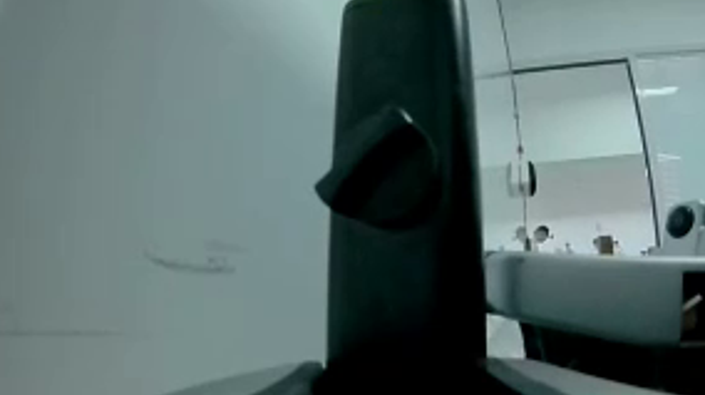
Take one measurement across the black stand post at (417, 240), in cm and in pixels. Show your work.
True size ≈ 4.1 cm
Opposite edges: (331, 240), (480, 240)
Apparent size = 480 - 331 = 149 px
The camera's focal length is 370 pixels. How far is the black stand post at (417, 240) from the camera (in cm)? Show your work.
Depth = focal length · true size / apparent size = 370 · 4.1 / 149 = 10.2 cm
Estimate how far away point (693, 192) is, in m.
2.016
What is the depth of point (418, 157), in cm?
9.7
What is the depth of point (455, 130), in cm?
10.1
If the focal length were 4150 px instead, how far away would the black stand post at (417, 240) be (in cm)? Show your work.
Depth = focal length · true size / apparent size = 4150 · 4.1 / 149 = 114.2 cm
